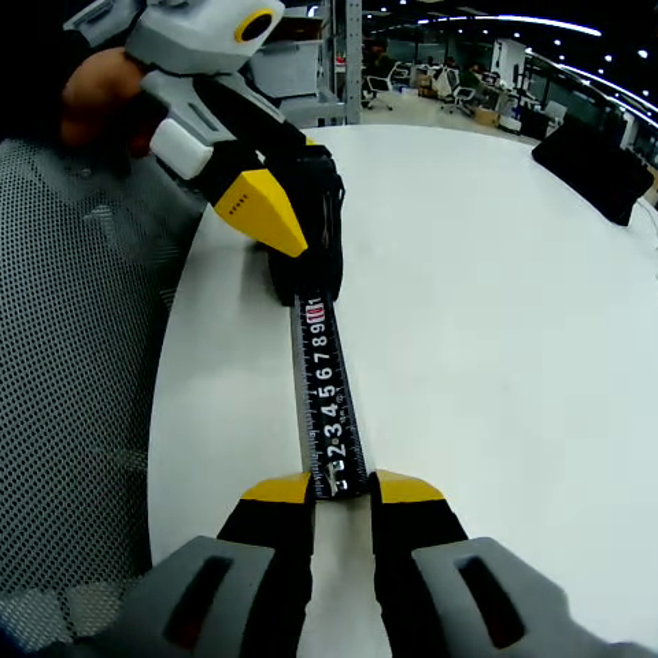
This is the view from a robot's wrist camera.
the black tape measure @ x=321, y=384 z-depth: 14.1 cm
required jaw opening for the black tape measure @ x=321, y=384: 2.4 cm
